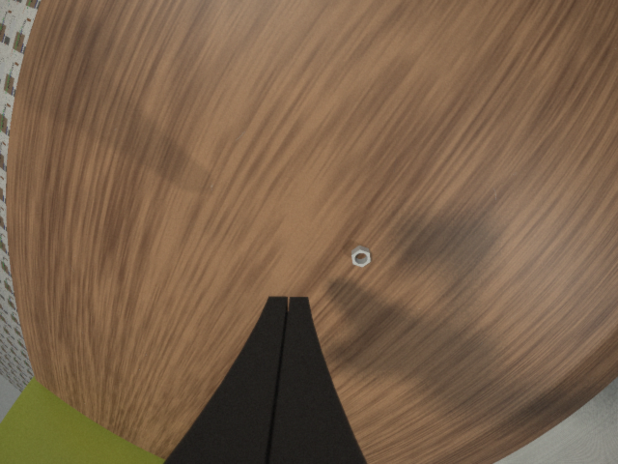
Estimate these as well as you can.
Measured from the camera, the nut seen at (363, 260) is 16.7 centimetres away.
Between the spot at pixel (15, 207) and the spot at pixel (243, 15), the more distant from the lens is the spot at pixel (15, 207).
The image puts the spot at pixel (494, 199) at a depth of 14.6 centimetres.
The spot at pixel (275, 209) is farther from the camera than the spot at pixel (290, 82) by 2.9 centimetres.
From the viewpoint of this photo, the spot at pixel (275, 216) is 16.1 centimetres away.
